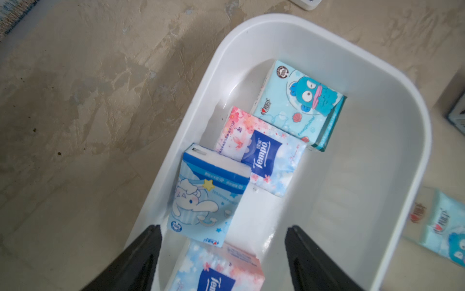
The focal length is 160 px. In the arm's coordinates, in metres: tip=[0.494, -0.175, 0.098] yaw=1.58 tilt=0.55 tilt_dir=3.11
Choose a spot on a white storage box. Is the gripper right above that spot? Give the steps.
White storage box: pixel (351, 193)
Where the gripper would land: (224, 212)
Error right in the picture ≈ 0.115 m
Error up in the picture ≈ 0.010 m
Picture right, in the arm's axes = (cos(yaw), sin(yaw)) = (cos(1.58), sin(1.58)) = (-0.009, 1.000)
Picture up, in the arm's axes = (-sin(yaw), cos(yaw)) = (-1.000, -0.009)
Move = error right * picture right + error up * picture up = 0.115 * (-0.009, 1.000) + 0.010 * (-1.000, -0.009) = (-0.011, 0.115) m
Target = tip + move = (0.494, -0.175) + (-0.011, 0.115) = (0.483, -0.060) m
Length of the move = sqrt((-0.011)^2 + 0.115^2) = 0.116 m
Lined up (within 0.02 m)? 0.116 >= 0.02, so no
